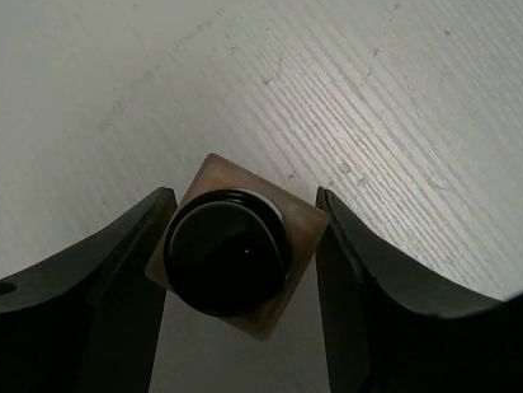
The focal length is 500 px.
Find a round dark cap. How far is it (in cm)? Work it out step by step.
Location: (227, 247)
Edge pixels: (208, 192), (243, 313)
Size in pixels = sqrt((243 - 208)**2 + (313 - 192)**2) = 126 px
Physical size ~ 2.5 cm
Depth = focal length * physical size / size in pixels = 500 * 2.5 / 126 = 9.9 cm
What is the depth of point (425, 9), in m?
0.179
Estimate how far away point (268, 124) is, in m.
0.178
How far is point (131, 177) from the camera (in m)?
0.180
